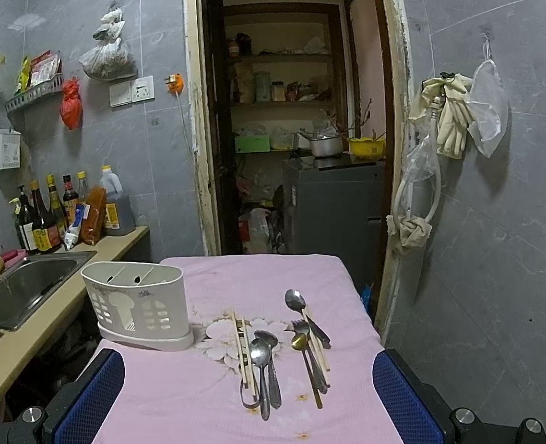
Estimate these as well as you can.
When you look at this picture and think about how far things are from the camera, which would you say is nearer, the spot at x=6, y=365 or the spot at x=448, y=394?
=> The spot at x=6, y=365
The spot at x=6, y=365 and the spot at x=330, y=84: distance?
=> 7.9 feet
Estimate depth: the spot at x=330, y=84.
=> 6.9 feet
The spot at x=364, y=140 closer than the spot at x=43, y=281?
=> No
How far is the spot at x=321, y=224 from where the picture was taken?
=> 4.8 feet
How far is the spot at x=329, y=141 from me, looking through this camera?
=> 5.3 feet
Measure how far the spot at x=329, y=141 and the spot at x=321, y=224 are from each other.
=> 1.7 feet
